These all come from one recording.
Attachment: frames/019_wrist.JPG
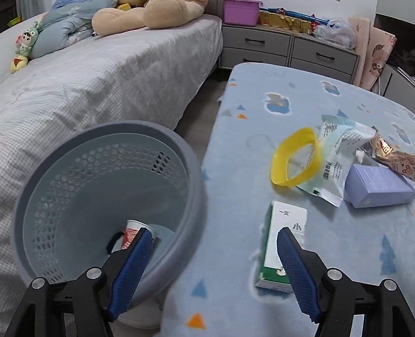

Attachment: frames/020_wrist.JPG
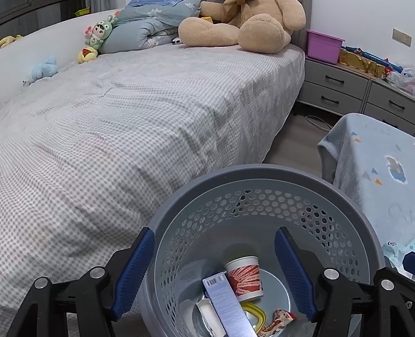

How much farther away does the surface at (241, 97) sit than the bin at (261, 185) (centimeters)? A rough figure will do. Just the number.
19
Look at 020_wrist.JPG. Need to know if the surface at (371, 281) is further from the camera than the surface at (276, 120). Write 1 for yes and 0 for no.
0
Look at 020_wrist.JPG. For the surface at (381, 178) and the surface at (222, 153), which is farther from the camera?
surface at (222, 153)
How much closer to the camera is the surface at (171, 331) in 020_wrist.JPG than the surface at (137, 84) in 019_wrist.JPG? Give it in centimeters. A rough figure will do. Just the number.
40
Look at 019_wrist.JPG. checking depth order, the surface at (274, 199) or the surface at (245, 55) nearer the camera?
surface at (274, 199)
